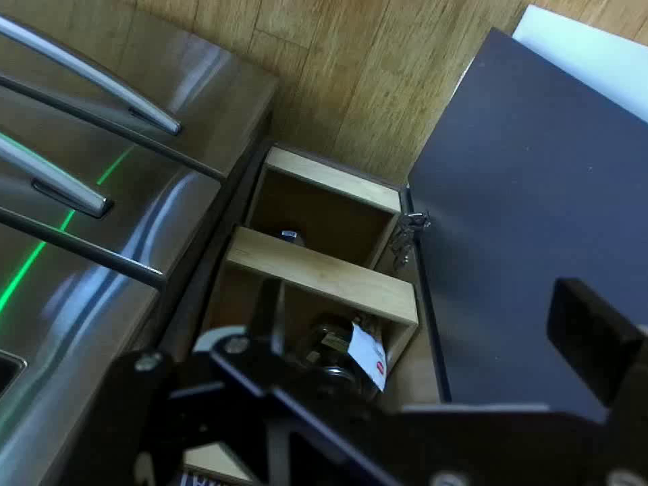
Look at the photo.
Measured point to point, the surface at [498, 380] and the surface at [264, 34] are 963 millimetres apart.
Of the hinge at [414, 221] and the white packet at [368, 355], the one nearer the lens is the white packet.
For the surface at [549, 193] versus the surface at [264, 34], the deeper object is the surface at [264, 34].
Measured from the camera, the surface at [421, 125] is 1265 millimetres away.
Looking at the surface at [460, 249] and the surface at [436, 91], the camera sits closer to the surface at [460, 249].
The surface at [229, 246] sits 783 millimetres from the camera.
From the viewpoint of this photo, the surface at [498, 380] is 548 millimetres away.
